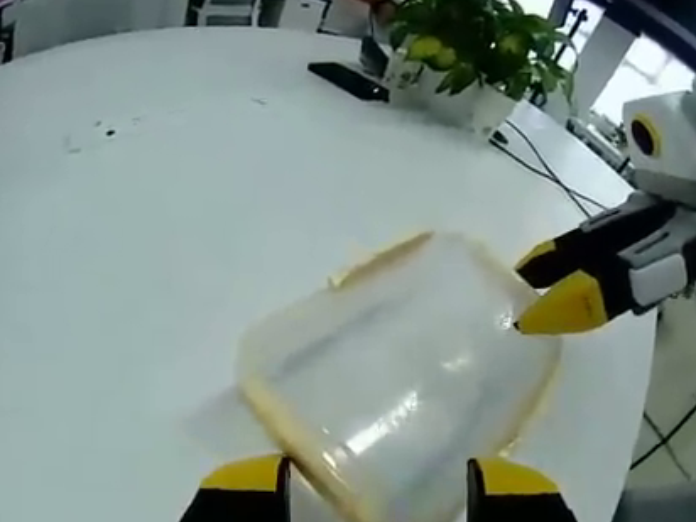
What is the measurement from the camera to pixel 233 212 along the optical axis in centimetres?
28.0

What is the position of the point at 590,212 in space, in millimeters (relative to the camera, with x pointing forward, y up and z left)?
(626, 116, -505)

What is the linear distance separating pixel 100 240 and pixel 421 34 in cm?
61.0

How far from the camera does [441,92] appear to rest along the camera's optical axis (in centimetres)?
58.1

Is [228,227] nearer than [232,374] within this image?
No

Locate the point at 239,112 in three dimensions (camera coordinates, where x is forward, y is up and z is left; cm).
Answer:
(41.0, 18.8, 13.9)

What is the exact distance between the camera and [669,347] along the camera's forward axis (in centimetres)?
203.3

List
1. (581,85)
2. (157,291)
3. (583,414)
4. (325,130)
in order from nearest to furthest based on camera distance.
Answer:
(157,291)
(583,414)
(325,130)
(581,85)

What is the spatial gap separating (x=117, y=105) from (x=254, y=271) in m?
0.328

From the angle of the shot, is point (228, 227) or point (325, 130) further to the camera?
point (325, 130)

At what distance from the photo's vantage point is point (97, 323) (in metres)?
0.176

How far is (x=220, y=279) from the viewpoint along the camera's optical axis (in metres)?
0.230

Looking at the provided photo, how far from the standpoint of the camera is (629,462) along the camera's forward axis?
217 mm

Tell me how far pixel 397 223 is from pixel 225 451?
9.90 inches

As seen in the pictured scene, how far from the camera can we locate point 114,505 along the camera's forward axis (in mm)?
113

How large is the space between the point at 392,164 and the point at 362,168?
5.0 cm

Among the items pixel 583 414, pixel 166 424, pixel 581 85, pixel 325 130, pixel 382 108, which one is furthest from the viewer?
pixel 581 85

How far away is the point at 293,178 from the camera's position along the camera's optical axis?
33.8 cm

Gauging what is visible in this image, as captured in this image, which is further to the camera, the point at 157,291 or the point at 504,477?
the point at 157,291

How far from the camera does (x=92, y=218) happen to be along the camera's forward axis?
0.228 m

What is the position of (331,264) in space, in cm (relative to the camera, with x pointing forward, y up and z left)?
(27.3, -0.3, 1.2)

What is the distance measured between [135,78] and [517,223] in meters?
0.597

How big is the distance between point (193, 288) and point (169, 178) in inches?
5.02
